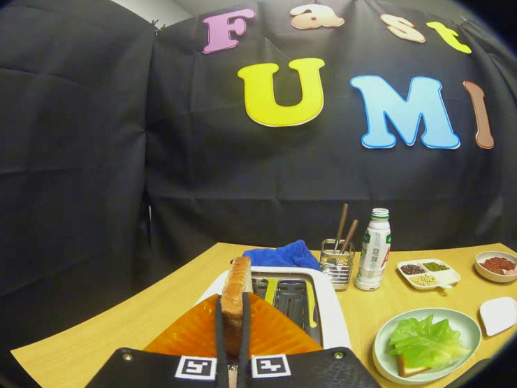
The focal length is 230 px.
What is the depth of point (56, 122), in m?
0.519
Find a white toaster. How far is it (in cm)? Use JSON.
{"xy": [333, 316], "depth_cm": 14.6}
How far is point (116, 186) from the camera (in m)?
0.789
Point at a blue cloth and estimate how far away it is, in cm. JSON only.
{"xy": [286, 255], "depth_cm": 52.7}
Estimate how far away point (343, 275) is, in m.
0.453
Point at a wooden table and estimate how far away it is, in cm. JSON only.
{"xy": [110, 337], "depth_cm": 29.9}
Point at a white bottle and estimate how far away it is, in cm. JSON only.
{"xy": [374, 249], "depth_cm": 40.6}
